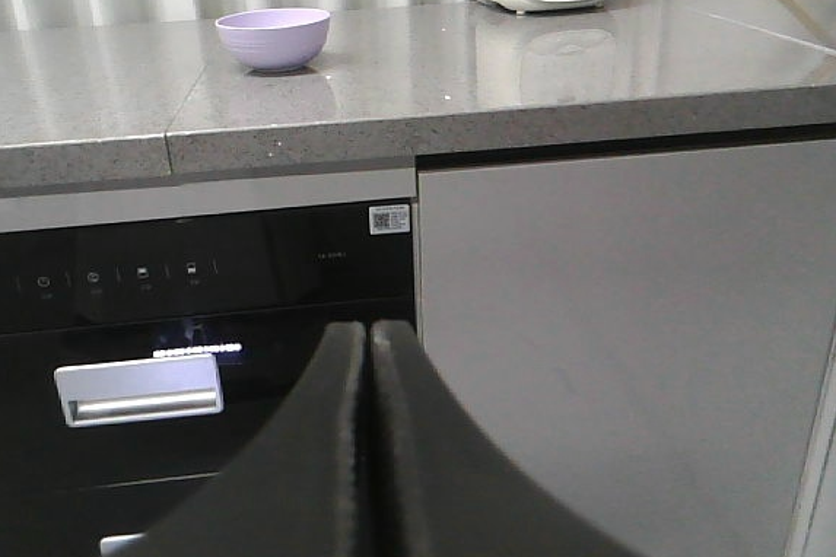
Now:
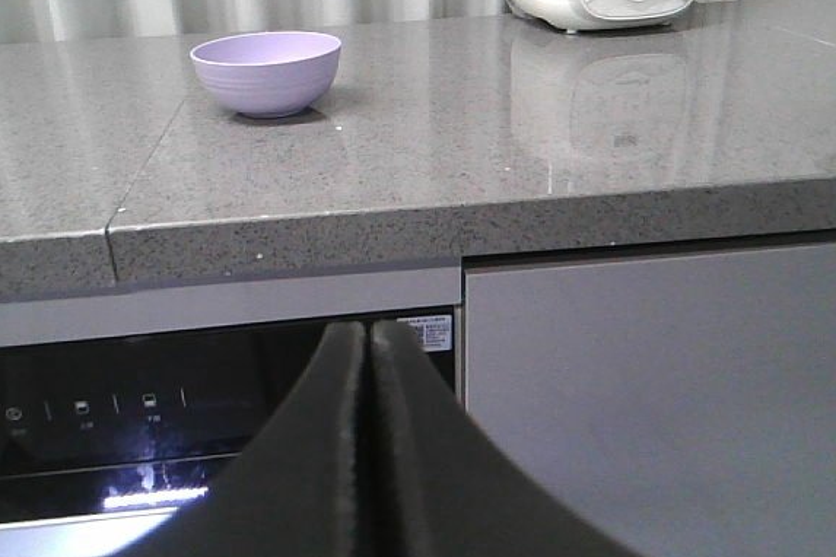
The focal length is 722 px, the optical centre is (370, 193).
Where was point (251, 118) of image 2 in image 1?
[261, 72]
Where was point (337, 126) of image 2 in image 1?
[327, 76]
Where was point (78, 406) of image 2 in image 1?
[139, 271]
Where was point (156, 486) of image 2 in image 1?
[195, 337]
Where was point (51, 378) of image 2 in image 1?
[122, 249]
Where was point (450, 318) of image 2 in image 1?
[408, 207]
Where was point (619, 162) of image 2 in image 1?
[528, 92]
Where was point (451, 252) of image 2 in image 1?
[405, 153]
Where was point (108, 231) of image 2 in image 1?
[166, 135]
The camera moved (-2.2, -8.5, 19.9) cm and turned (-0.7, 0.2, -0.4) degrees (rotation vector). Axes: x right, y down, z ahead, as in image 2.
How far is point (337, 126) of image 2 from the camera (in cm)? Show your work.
In image 1: (327, 76)
Lens distortion: small
With the camera's turn undone = (327, 76) rotated by (0.7, -0.2, 0.4) degrees = (325, 67)
Disparity in y = 67 - 126 = -59 px
Pixels from centre = 67 - 193 = -126 px
Depth = (focal length * move down - pixels from centre * move ahead) / disparity = (722 * (-8.5) - (-126) * 19.9) / (-59) = (-6137 - (-2507.4)) / (-59) = -3629.6 / (-59) = 61.5 cm
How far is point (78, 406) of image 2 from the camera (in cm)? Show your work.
In image 1: (139, 271)
Lens distortion: small
With the camera's turn undone = (139, 271) rotated by (0.7, -0.2, 0.4) degrees = (136, 261)
Disparity in y = 261 - 406 = -145 px
Pixels from centre = 261 - 193 = 68 px
Depth = (focal length * move down - pixels from centre * move ahead) / disparity = (722 * (-8.5) - 68 * 19.9) / (-145) = (-6137 - 1353.2) / (-145) = -7490.2 / (-145) = 51.7 cm
